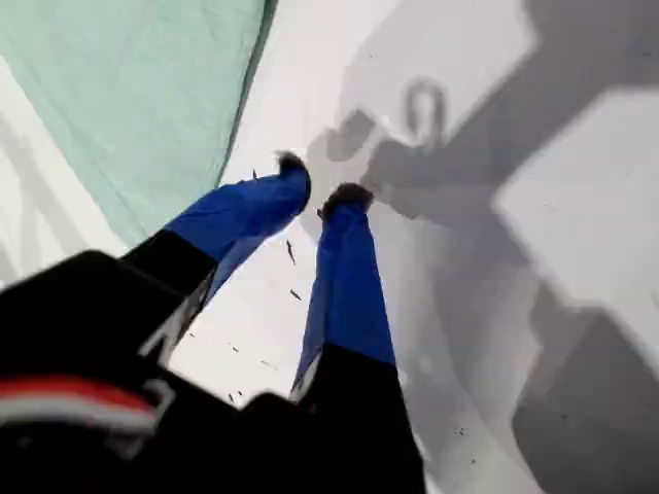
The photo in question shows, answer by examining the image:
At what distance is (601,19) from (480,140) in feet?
0.135

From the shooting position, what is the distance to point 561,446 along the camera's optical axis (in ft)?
0.544

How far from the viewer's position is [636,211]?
129 millimetres

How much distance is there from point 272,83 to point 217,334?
0.149m

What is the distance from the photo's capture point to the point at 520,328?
161 millimetres

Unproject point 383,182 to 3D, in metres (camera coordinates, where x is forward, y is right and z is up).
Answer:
(0.175, 0.020, 0.022)

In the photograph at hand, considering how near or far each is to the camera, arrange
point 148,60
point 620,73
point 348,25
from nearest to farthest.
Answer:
point 620,73
point 348,25
point 148,60

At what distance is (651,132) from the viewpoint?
4.74 inches

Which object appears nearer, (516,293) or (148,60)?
(516,293)

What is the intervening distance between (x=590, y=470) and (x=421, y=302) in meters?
0.074

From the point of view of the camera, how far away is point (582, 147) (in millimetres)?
131

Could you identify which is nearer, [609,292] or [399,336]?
[609,292]

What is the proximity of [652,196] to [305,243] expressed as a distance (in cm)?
12.5

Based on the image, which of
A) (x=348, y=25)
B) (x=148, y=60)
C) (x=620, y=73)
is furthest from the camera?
(x=148, y=60)

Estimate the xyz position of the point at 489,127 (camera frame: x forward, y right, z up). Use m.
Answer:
(0.145, 0.046, 0.034)

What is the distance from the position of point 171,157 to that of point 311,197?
0.302 feet

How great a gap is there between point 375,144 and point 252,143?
6.3cm

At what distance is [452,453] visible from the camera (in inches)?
7.80

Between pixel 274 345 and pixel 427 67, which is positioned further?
pixel 274 345

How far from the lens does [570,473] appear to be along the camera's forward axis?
0.548 ft

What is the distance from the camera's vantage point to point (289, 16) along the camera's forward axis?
0.579 ft

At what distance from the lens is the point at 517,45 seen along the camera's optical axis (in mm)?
133

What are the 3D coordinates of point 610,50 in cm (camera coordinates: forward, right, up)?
(12.0, 6.7, 4.6)
